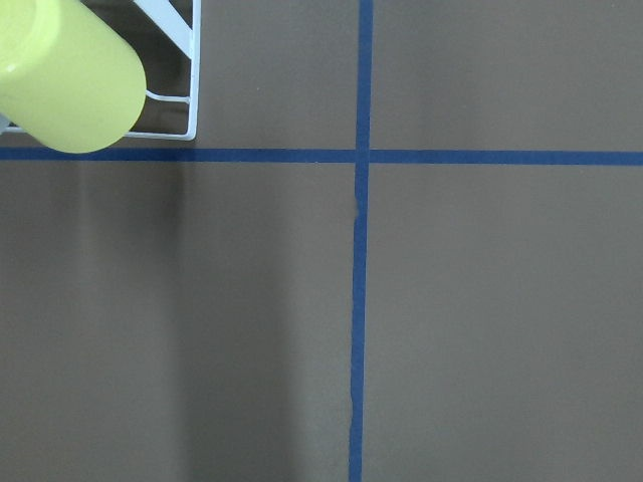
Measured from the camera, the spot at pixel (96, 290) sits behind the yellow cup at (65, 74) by 15.0 cm.
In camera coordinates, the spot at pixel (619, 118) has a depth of 32.8 cm.
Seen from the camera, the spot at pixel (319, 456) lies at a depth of 35.3 cm.
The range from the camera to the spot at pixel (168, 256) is 35.0 cm.
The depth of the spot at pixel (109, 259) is 35.2 cm.
